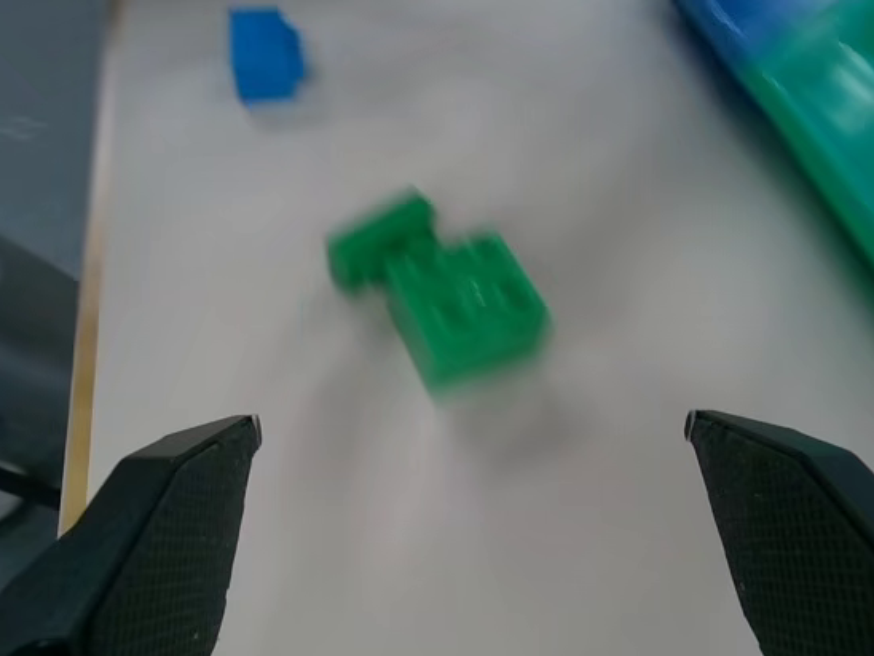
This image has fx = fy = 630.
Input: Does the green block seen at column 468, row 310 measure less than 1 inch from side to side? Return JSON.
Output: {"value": false}
